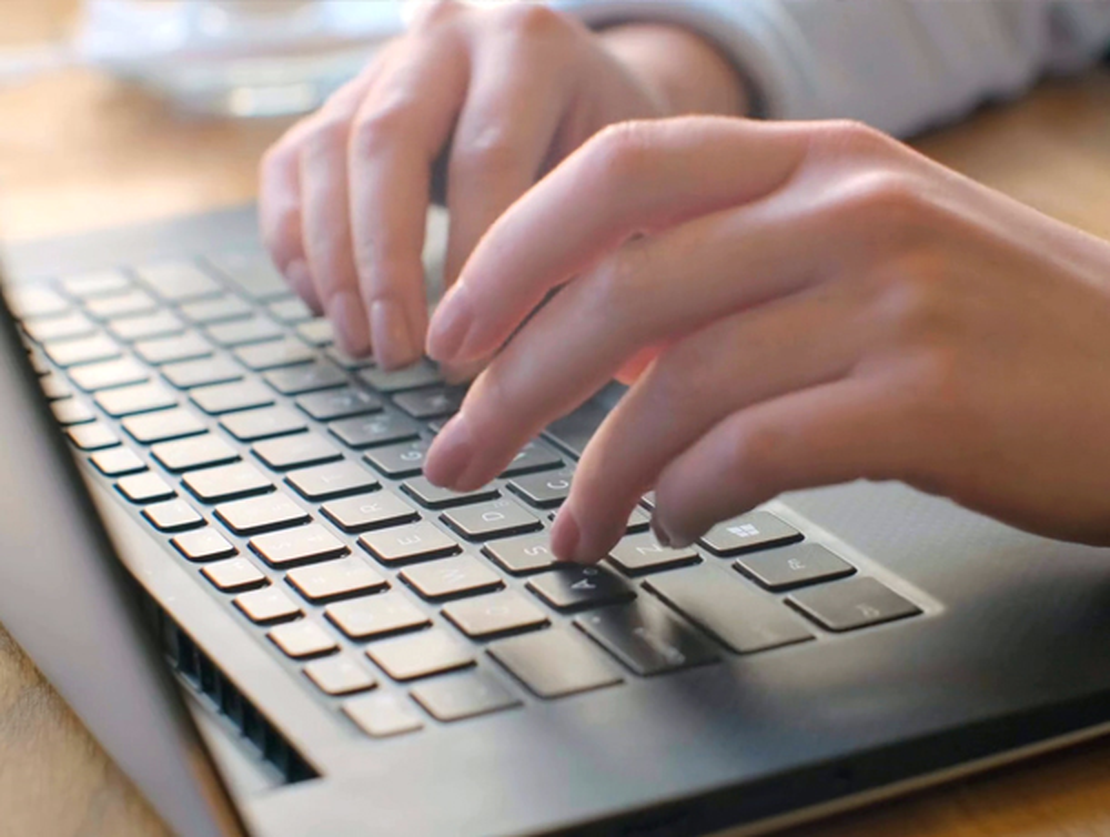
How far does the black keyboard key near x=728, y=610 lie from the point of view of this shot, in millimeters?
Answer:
356 mm
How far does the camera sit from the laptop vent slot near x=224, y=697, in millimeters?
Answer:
340 mm
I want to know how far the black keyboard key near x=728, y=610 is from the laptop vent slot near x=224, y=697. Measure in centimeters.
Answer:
8.7 cm
